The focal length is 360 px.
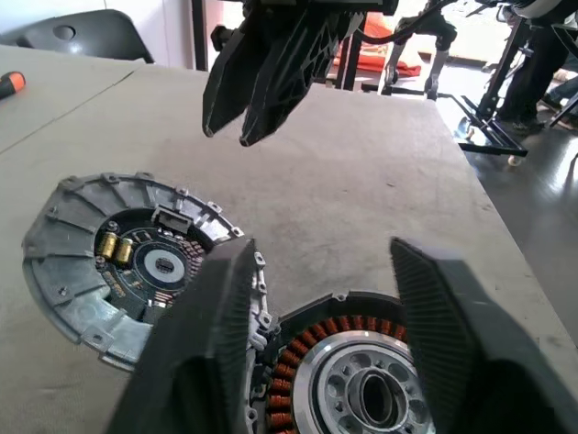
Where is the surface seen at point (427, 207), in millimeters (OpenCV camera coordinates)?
(109, -7, 282)

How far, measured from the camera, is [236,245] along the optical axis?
103 mm

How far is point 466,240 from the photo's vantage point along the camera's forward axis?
0.834ft

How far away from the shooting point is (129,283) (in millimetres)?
126

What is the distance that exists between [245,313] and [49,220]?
7.7 cm

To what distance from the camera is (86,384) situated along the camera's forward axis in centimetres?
14.7

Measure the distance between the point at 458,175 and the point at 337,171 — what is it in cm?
11.5

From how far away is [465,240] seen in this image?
25.4 centimetres

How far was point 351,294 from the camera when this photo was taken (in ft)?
0.550

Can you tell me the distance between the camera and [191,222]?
158 mm

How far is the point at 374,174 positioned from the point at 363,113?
0.463ft

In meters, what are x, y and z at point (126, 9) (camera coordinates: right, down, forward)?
(-0.458, -0.585, 1.004)

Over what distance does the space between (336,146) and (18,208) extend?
0.849 feet

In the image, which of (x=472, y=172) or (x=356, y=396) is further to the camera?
(x=472, y=172)

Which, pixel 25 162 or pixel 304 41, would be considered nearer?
pixel 304 41

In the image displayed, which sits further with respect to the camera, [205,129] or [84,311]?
[205,129]

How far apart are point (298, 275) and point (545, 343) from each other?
13.7 cm

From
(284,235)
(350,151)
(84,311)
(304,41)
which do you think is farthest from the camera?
(350,151)

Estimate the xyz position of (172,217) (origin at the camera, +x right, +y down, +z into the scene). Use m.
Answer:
(-0.050, 0.000, 0.154)

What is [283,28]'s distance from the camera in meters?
0.171

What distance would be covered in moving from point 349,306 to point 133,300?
0.092 meters

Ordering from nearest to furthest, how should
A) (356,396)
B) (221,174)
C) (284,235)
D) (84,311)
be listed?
(84,311), (356,396), (284,235), (221,174)

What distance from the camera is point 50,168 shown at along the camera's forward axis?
27.3 centimetres
